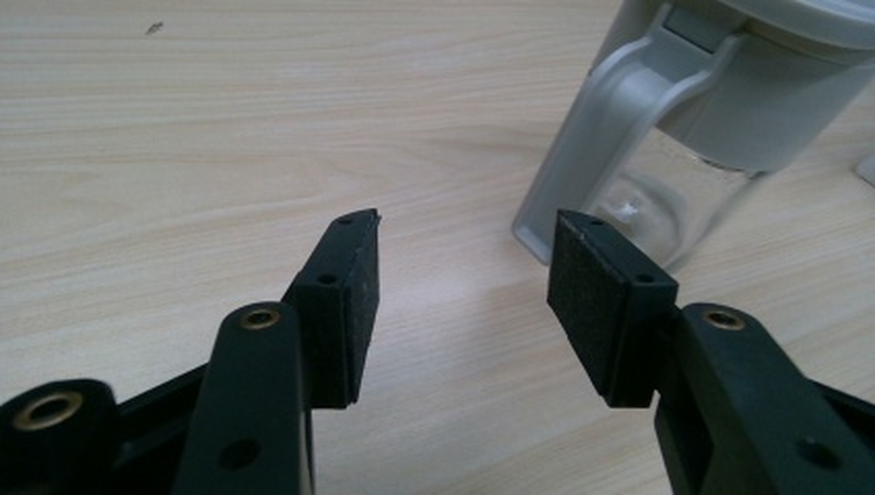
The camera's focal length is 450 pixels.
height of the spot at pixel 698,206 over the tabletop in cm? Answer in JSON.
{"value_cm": 4.5}
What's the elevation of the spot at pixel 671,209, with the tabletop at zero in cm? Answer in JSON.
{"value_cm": 3.8}
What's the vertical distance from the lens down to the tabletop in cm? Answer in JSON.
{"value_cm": 14.3}
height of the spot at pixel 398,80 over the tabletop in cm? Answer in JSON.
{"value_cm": 0.0}
